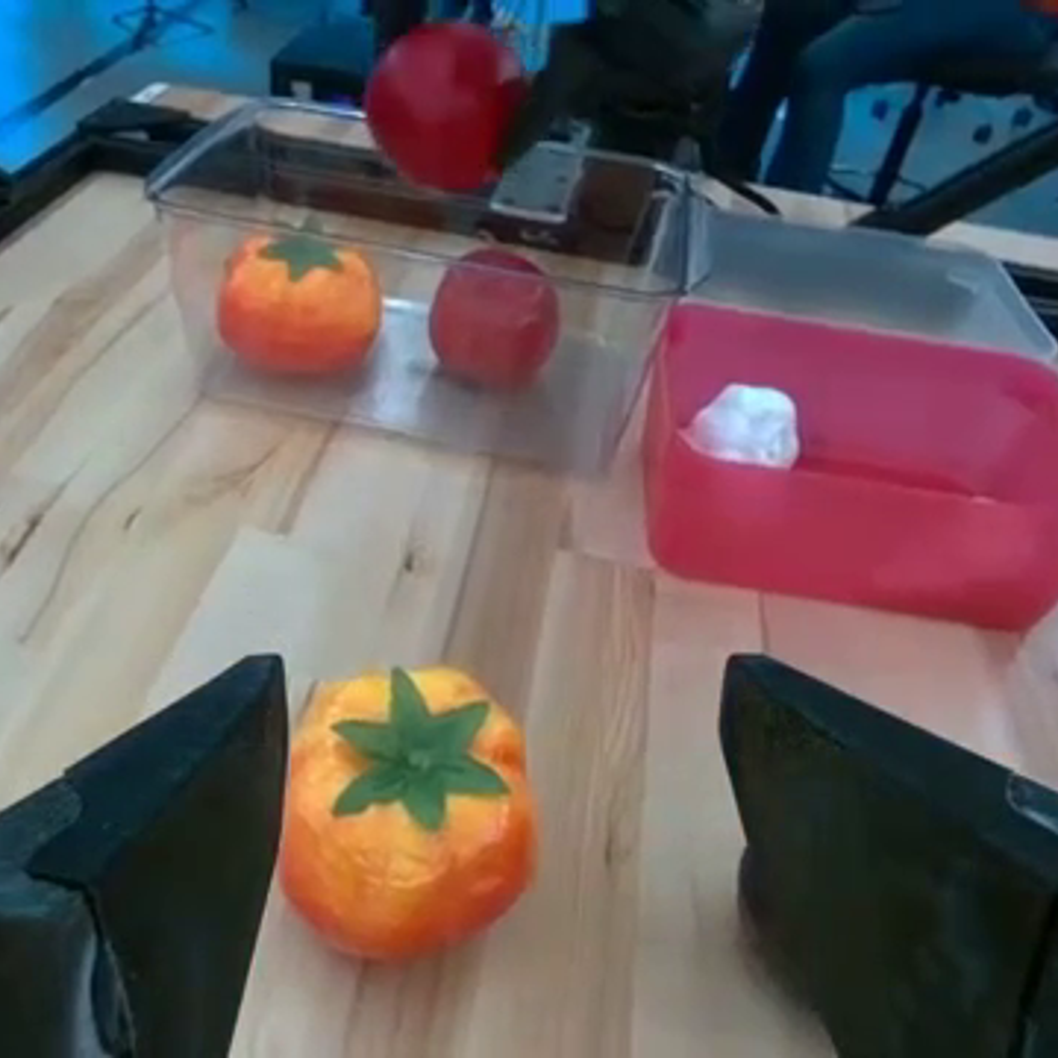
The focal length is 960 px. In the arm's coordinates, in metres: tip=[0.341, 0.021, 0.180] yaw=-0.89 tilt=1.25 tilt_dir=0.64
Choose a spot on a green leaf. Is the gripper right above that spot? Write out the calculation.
Green leaf: at (371, 739)
Spot straight below the gripper: below the image
Offset right in the image ≈ -0.010 m
Offset up in the image ≈ 0.089 m
Image right, in the arm's axes = (cos(yaw), sin(yaw)) = (cos(-0.89), sin(-0.89)) = (0.629, -0.777)
Image up, in the arm's axes = (-sin(yaw), cos(yaw)) = (0.777, 0.629)
Move = offset right × image right + offset up × image up = -0.010 × (0.629, -0.777) + 0.089 × (0.777, 0.629) = (0.063, 0.064) m
New position = tip + move = (0.341, 0.021) + (0.063, 0.064) = (0.404, 0.085) m
Length of the move = √(0.063² + 0.064²) = 0.090 m
Lined up (within 0.02 m)? 0.090 ≥ 0.02, so no
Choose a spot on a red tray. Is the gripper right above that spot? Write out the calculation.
Red tray: at (953, 504)
Spot straight below the gripper: below the image
Offset right in the image ≈ 0.202 m
Offset up in the image ≈ 0.211 m
Image right, in the arm's axes = (cos(yaw), sin(yaw)) = (cos(-0.89), sin(-0.89)) = (0.629, -0.777)
Image up, in the arm's axes = (-sin(yaw), cos(yaw)) = (0.777, 0.629)
Move = offset right × image right + offset up × image up = 0.202 × (0.629, -0.777) + 0.211 × (0.777, 0.629) = (0.291, -0.024) m
New position = tip + move = (0.341, 0.021) + (0.291, -0.024) = (0.632, -0.003) m
Length of the move = √(0.291² + (-0.024)²) = 0.292 m
Lined up (within 0.02 m)? 0.292 ≥ 0.02, so no
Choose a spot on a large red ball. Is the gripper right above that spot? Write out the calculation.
Large red ball: at (445, 92)
Spot straight below the gripper: below the image
Offset right in the image ≈ 0.000 m
Offset up in the image ≈ 0.328 m
Image right, in the arm's axes = (cos(yaw), sin(yaw)) = (cos(-0.89), sin(-0.89)) = (0.629, -0.777)
Image up, in the arm's axes = (-sin(yaw), cos(yaw)) = (0.777, 0.629)
Move = offset right × image right + offset up × image up = 0.000 × (0.629, -0.777) + 0.328 × (0.777, 0.629) = (0.255, 0.206) m
New position = tip + move = (0.341, 0.021) + (0.255, 0.206) = (0.596, 0.227) m
Length of the move = √(0.255² + 0.206²) = 0.328 m
Lined up (within 0.02 m)? 0.328 ≥ 0.02, so no
